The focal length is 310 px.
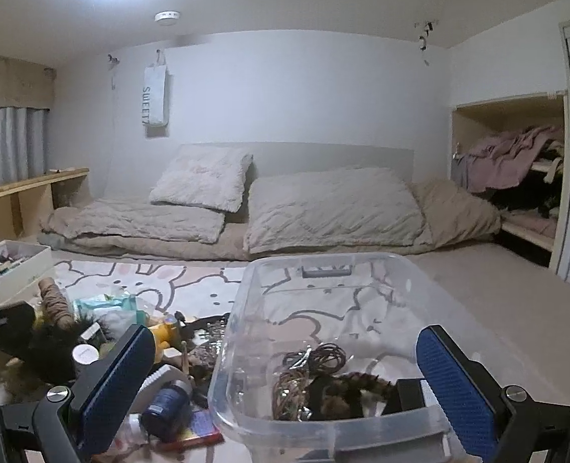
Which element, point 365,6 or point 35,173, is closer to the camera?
point 365,6

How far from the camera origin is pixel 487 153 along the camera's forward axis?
1100 millimetres

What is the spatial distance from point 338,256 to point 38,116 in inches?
70.26

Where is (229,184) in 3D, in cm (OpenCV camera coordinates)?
(-22.7, -19.0, 123.8)

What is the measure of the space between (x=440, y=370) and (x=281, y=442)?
126 mm

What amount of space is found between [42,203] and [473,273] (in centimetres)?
177.5

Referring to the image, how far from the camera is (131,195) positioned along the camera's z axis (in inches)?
49.70

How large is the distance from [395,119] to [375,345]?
1.197 metres

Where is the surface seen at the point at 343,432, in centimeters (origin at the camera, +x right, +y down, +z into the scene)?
(3.7, 12.7, 16.4)

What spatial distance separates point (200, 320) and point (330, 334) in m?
0.275

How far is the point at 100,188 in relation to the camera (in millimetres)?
1467

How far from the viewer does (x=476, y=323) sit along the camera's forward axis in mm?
264

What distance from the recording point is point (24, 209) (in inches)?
44.08

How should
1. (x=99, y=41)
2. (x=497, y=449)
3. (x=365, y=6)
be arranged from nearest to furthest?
1. (x=497, y=449)
2. (x=365, y=6)
3. (x=99, y=41)

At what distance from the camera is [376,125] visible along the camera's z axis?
141.1cm

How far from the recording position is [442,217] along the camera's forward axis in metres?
1.100

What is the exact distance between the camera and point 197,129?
1403mm

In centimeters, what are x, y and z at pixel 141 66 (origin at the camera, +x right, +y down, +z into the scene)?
(-73.2, -84.7, 130.1)

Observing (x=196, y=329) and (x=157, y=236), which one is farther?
(x=157, y=236)

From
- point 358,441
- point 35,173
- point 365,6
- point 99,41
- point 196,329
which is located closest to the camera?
point 358,441

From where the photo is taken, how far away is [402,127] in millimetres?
1413

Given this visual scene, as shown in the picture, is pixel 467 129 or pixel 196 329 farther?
pixel 467 129

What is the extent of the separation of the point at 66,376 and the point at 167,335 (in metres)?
0.225
